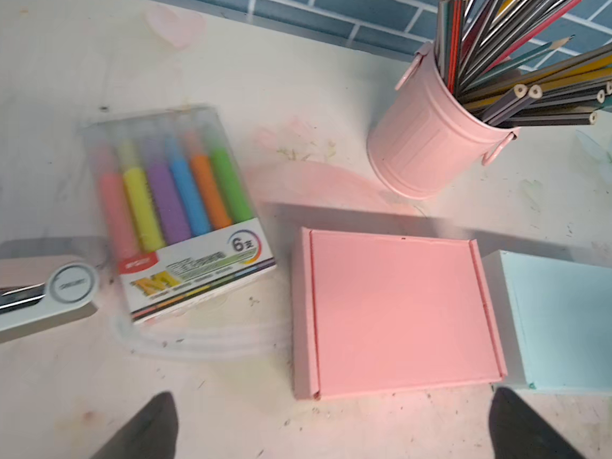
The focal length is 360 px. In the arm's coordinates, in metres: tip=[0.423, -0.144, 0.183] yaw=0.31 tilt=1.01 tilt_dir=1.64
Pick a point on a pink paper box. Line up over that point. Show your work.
Pink paper box: at (393, 314)
Spot straight below the gripper: (232, 409)
Error right in the image ≈ 0.100 m
Error up in the image ≈ 0.055 m
Image right, in the arm's axes = (cos(yaw), sin(yaw)) = (cos(0.31), sin(0.31)) = (0.952, 0.305)
Image up, in the arm's axes = (-sin(yaw), cos(yaw)) = (-0.305, 0.952)
Move = error right * image right + error up * image up = 0.100 * (0.952, 0.305) + 0.055 * (-0.305, 0.952) = (0.078, 0.083) m
New position = tip + move = (0.423, -0.144) + (0.078, 0.083) = (0.501, -0.061) m
Distance to move = sqrt(0.078^2 + 0.083^2) = 0.114 m
Lined up already (within 0.02 m)? 0.114 >= 0.02, so no
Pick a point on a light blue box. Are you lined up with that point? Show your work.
Light blue box: at (574, 345)
Spot straight below the gripper: (232, 409)
Error right in the image ≈ 0.273 m
Error up in the image ≈ 0.042 m
Image right, in the arm's axes = (cos(yaw), sin(yaw)) = (cos(0.31), sin(0.31)) = (0.952, 0.305)
Image up, in the arm's axes = (-sin(yaw), cos(yaw)) = (-0.305, 0.952)
Move = error right * image right + error up * image up = 0.273 * (0.952, 0.305) + 0.042 * (-0.305, 0.952) = (0.247, 0.123) m
New position = tip + move = (0.423, -0.144) + (0.247, 0.123) = (0.670, -0.021) m
Distance to move = sqrt(0.247^2 + 0.123^2) = 0.276 m
Lined up (within 0.02 m)? 0.276 >= 0.02, so no
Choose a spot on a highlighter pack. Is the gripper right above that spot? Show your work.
Highlighter pack: at (190, 245)
Spot straight below the gripper: (232, 409)
Error right in the image ≈ -0.044 m
Error up in the image ≈ 0.094 m
Image right, in the arm's axes = (cos(yaw), sin(yaw)) = (cos(0.31), sin(0.31)) = (0.952, 0.305)
Image up, in the arm's axes = (-sin(yaw), cos(yaw)) = (-0.305, 0.952)
Move = error right * image right + error up * image up = -0.044 * (0.952, 0.305) + 0.094 * (-0.305, 0.952) = (-0.071, 0.076) m
New position = tip + move = (0.423, -0.144) + (-0.071, 0.076) = (0.352, -0.068) m
Distance to move = sqrt((-0.071)^2 + 0.076^2) = 0.104 m
Lined up (within 0.02 m)? 0.104 >= 0.02, so no
